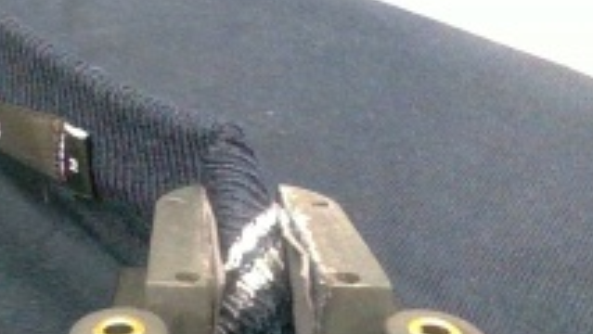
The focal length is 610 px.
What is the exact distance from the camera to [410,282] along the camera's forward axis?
0.181 m

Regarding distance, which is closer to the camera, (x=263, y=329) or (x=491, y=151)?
(x=263, y=329)

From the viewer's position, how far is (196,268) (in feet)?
0.257

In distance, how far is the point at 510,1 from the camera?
0.336m

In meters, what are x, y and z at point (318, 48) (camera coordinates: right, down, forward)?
(0.008, -0.048, 0.259)

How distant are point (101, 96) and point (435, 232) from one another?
118 millimetres

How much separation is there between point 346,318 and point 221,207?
3.2 cm

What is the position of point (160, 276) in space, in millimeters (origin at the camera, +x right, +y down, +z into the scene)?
(-18, 14, 76)

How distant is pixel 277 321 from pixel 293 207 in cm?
1.9

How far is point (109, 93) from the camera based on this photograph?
121mm

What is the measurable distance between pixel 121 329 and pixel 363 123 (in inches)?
6.82

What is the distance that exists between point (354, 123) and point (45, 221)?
4.56 inches

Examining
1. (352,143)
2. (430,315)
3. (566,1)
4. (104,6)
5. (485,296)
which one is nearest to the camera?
(430,315)

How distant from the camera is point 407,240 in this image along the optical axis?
194 mm

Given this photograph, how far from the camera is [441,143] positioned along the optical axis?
0.747 ft

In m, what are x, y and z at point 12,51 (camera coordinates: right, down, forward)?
(-0.065, -0.027, 0.134)

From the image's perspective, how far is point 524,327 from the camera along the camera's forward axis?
0.175m

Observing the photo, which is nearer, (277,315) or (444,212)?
(277,315)

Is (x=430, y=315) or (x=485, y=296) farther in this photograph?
(x=485, y=296)

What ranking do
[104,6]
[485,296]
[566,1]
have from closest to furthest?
[485,296] < [104,6] < [566,1]

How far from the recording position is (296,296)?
0.089m

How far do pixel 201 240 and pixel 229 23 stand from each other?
199 mm

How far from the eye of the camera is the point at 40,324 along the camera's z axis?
153 millimetres
